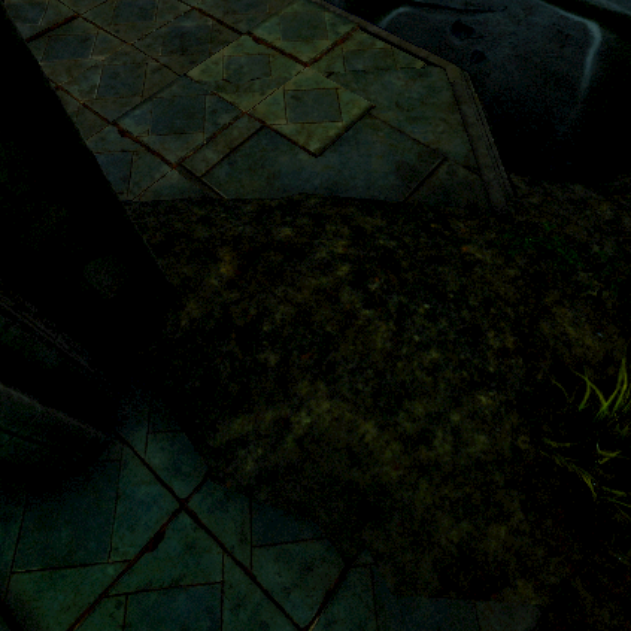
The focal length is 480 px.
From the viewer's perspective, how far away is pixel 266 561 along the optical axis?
8.07 ft

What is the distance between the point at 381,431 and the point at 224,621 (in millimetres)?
1104

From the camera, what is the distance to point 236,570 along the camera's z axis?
245 centimetres

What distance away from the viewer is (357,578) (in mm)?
2392

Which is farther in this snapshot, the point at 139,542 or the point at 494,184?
the point at 494,184

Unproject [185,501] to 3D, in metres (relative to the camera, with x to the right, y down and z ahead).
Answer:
(-0.66, 0.93, 2.59)

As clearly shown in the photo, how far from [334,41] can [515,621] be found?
451 cm

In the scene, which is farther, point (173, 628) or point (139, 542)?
point (139, 542)

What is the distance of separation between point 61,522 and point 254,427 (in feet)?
3.43

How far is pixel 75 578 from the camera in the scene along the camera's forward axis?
247 cm

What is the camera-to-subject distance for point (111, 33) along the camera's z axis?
14.8ft

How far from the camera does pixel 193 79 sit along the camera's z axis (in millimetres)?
4128

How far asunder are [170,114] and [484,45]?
3.35 meters

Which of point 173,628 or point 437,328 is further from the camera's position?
point 437,328

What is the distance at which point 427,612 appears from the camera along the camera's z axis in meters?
2.33

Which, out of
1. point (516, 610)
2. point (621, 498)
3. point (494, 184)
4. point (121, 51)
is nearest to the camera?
point (516, 610)

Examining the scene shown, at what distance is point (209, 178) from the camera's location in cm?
366

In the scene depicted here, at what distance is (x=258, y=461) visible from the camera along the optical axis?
2.58 meters

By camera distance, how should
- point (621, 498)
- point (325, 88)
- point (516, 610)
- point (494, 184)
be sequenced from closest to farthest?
point (516, 610) → point (621, 498) → point (494, 184) → point (325, 88)

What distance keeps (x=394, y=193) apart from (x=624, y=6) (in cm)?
413

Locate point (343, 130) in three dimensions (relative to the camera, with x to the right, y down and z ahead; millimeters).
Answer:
(241, -1553, 3821)

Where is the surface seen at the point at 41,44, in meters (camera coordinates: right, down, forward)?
(-2.68, -2.66, 4.45)

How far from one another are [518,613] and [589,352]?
4.65 feet
